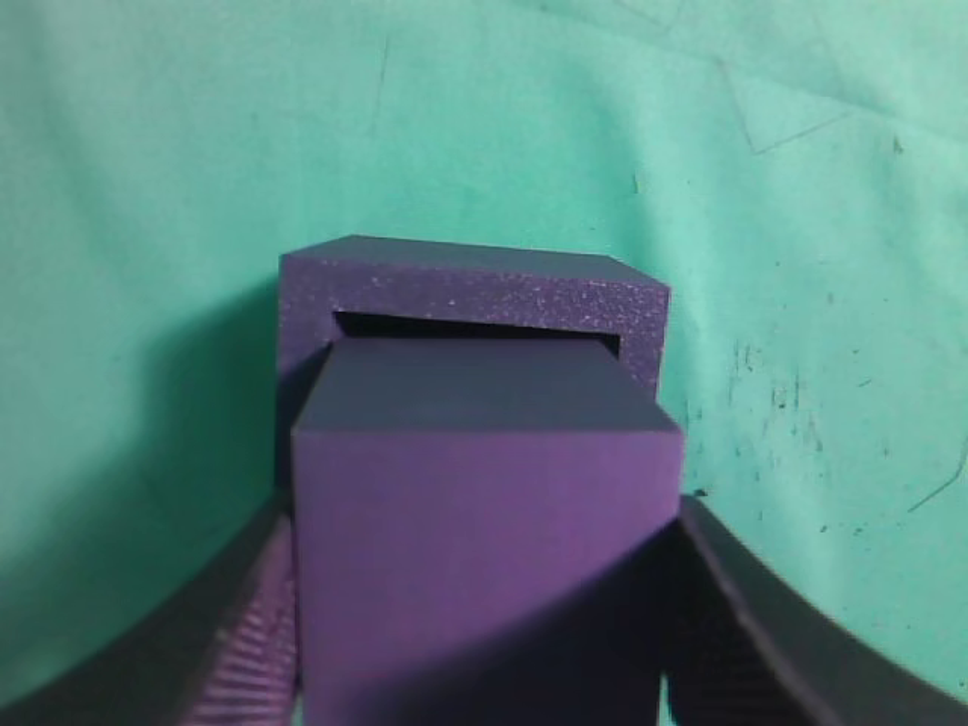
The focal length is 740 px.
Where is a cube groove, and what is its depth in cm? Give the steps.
Position in the image: (471, 330)
Opposite edges: (340, 324), (619, 345)
Apparent span = √((619 - 340)² + (345 - 324)²) = 280 px
True span ≈ 6.0 cm
Depth = focal length · true span / apparent span = 740 · 6.0 / 280 = 15.9 cm
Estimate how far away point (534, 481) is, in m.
0.10
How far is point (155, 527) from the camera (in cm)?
24.8
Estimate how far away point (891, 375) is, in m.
0.24
